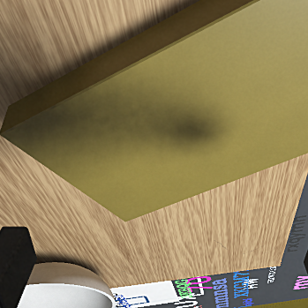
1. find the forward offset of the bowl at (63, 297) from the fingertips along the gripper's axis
13 cm
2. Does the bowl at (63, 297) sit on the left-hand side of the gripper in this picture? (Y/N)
Y
